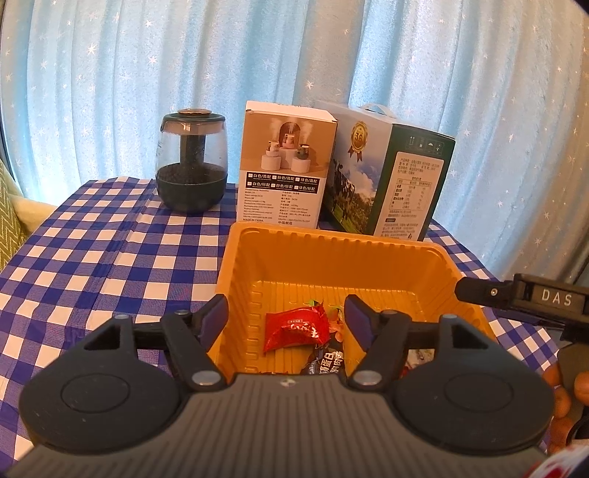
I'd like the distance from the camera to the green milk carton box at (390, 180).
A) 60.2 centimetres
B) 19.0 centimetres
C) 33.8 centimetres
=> C
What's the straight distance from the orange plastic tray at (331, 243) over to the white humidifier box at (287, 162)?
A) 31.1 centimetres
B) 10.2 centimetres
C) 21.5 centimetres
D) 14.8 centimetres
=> D
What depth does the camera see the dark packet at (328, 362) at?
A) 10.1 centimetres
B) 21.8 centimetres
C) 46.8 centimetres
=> B
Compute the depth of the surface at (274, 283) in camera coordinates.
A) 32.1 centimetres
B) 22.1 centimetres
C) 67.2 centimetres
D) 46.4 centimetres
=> A
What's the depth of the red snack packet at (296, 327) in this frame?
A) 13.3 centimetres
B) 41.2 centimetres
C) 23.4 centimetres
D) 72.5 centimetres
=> C
